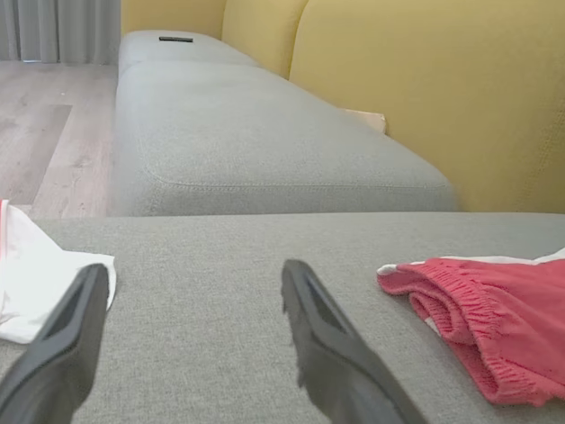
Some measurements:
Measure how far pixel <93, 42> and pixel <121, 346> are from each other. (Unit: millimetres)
3770 millimetres
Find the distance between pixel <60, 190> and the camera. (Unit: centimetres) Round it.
129 centimetres
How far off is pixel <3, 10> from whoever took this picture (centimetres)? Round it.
307 centimetres
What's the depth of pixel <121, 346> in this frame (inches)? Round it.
10 inches
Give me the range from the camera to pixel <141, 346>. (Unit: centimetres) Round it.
26 centimetres
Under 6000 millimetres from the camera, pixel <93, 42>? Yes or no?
yes
